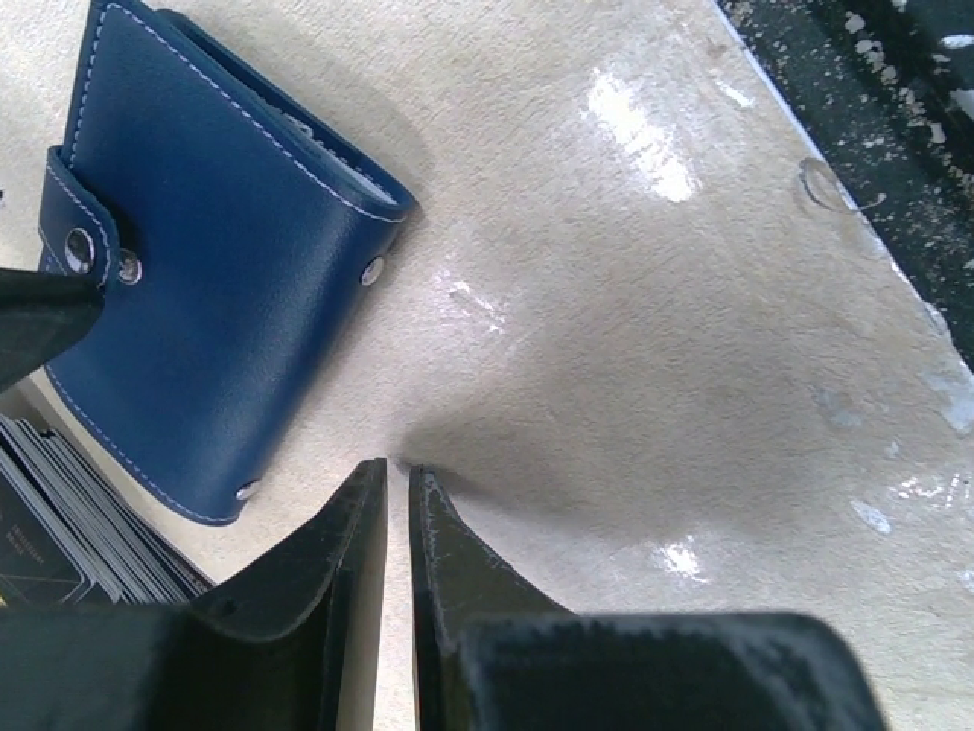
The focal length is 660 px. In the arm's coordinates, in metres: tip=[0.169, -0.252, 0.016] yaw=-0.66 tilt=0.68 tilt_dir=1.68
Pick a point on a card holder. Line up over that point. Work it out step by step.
Card holder: at (221, 213)
Going straight down, the gripper lands at: (412, 464)
Error right in the picture ≈ -0.035 m
Error up in the picture ≈ 0.058 m
Picture right, in the arm's axes = (cos(yaw), sin(yaw)) = (cos(-0.66), sin(-0.66)) = (0.790, -0.613)
Picture up, in the arm's axes = (-sin(yaw), cos(yaw)) = (0.613, 0.790)
Move = error right · picture right + error up · picture up = -0.035 · (0.790, -0.613) + 0.058 · (0.613, 0.790) = (0.008, 0.067) m
Goal = tip + move = (0.169, -0.252) + (0.008, 0.067) = (0.177, -0.185) m
Length of the move = √(0.008² + 0.067²) = 0.067 m
Lined up already (within 0.02 m)? 0.067 ≥ 0.02, so no
